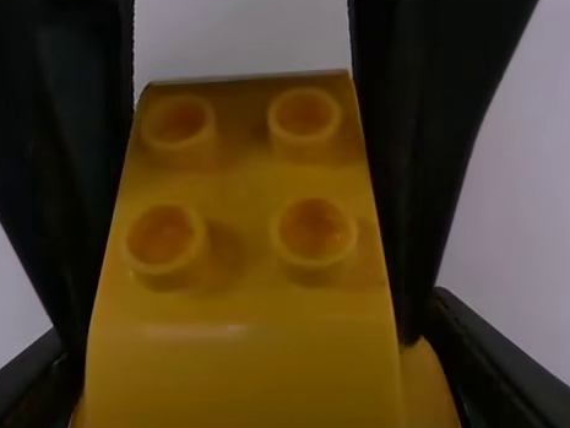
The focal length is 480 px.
Prompt: How should the jaws travel relative to themselves to get to the yellow block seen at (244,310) (cm)?
Response: 0.3 to the left, 3.4 up, 3.2 back

